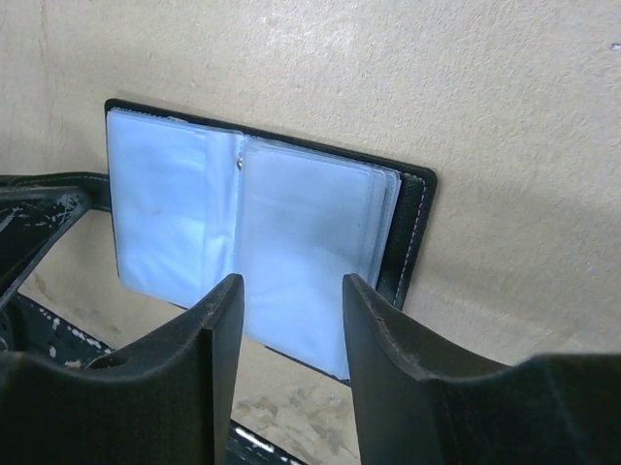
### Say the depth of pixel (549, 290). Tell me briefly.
The depth is 14.7cm.

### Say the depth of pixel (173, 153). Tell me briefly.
The depth is 19.0cm.

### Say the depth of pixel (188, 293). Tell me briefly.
The depth is 21.7cm.

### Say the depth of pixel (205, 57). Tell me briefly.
The depth is 17.7cm.

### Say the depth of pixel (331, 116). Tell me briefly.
The depth is 16.1cm.

